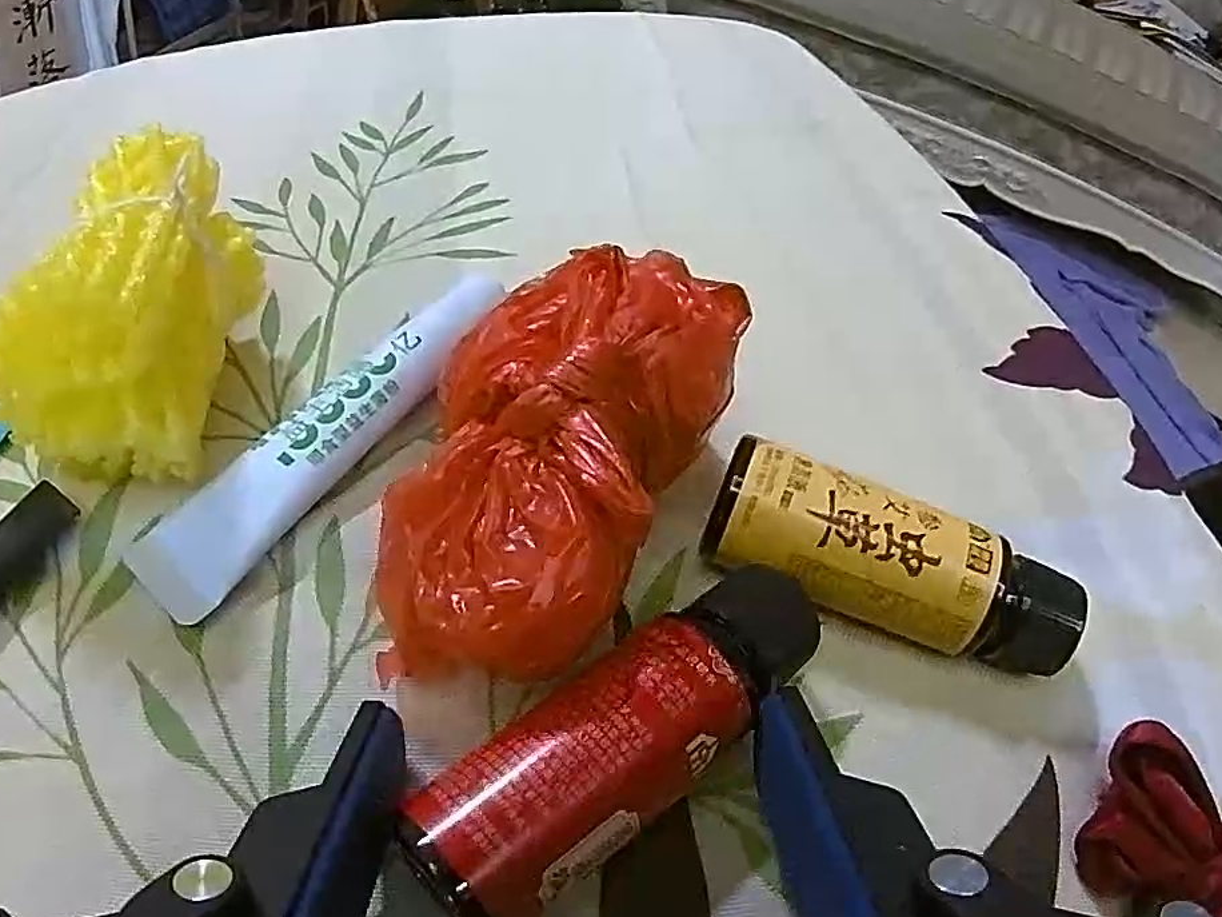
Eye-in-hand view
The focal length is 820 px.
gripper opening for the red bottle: 2.3 cm
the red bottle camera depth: 10.1 cm
